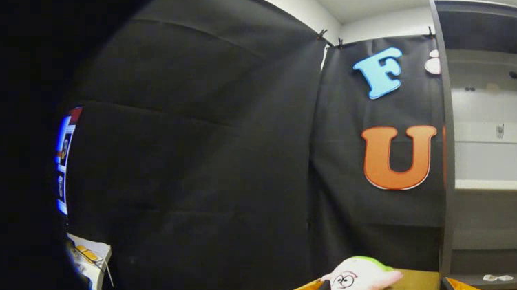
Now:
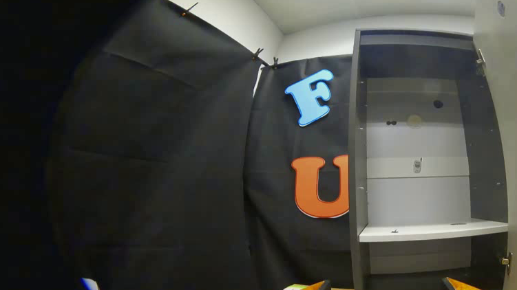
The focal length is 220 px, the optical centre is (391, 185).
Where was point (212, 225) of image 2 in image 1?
[269, 192]
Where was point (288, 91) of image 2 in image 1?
[356, 66]
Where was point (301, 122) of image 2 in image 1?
[372, 95]
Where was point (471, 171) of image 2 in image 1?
out of view
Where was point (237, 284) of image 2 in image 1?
[288, 258]
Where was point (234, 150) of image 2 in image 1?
[300, 119]
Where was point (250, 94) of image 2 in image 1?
[318, 69]
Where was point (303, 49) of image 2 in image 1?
[365, 33]
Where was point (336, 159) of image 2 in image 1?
[409, 130]
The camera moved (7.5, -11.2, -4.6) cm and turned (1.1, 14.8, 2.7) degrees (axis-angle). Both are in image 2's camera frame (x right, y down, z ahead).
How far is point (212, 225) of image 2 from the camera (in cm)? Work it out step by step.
In image 1: (269, 192)
Lens distortion: too large to triangulate
Estimated depth ≈ 64.2 cm
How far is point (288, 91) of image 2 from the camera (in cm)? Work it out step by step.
In image 1: (356, 66)
Lens distortion: too large to triangulate
Estimated depth ≈ 94.8 cm
